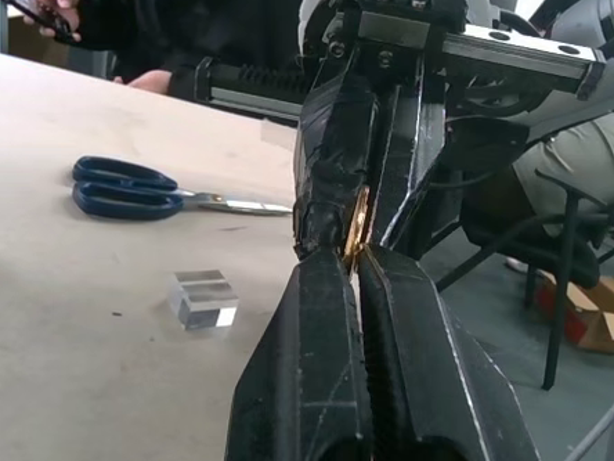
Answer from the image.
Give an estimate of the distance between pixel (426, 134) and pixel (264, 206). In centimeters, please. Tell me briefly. Pixel (426, 134) and pixel (264, 206) are 31.8 centimetres apart.
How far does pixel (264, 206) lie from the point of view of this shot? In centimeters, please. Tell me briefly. The picture puts pixel (264, 206) at a depth of 43.8 centimetres.
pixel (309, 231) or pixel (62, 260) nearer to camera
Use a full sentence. Weighing pixel (309, 231) against pixel (62, 260) for camera distance, the nearer is pixel (309, 231).
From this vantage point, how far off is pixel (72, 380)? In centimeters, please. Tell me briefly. The range from the camera to pixel (72, 380) is 23.1 centimetres.
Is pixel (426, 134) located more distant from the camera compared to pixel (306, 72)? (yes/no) no
